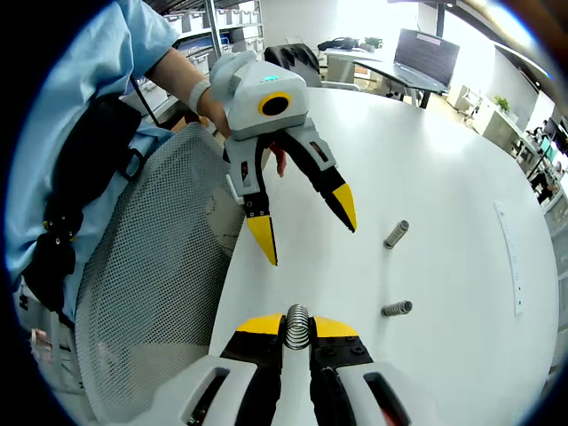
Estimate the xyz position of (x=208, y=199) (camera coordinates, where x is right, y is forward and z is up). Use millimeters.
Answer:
(-132, 275, 41)

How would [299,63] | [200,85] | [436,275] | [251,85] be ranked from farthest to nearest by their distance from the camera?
1. [299,63]
2. [436,275]
3. [200,85]
4. [251,85]

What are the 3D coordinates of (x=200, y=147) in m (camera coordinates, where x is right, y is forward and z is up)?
(-0.135, 0.237, 0.114)

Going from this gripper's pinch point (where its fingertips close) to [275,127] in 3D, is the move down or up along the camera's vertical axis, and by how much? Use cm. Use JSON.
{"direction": "up", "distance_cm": 15.5}

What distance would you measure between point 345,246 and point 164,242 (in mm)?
249

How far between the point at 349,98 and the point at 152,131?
58.1 centimetres

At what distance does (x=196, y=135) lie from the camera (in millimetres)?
223

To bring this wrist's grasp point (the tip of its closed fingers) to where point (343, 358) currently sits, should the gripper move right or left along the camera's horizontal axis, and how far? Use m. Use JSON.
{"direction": "right", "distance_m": 0.017}

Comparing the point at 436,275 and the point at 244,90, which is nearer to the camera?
the point at 244,90

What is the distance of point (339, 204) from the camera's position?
0.18 m

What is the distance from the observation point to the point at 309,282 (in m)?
0.23

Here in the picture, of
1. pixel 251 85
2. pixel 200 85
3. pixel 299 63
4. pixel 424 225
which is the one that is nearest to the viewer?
pixel 251 85

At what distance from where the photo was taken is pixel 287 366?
0.582 feet

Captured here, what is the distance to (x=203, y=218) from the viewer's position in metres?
0.27

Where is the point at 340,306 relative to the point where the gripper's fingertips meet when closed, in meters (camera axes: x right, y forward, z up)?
(0.055, 0.086, -0.038)

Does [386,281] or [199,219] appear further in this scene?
[199,219]

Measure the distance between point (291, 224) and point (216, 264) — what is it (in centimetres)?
13.7

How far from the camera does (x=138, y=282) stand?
0.560ft

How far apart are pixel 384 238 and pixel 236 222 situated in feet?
0.79

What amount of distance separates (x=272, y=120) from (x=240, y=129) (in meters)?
0.03

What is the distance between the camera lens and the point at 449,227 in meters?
0.25

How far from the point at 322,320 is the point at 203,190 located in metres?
0.26

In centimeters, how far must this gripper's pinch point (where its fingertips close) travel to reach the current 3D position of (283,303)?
10.0

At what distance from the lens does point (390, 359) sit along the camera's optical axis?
0.17 metres

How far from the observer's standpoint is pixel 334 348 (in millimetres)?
69

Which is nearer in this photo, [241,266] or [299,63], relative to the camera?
[241,266]

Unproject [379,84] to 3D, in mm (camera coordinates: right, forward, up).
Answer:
(1453, 2236, 2339)
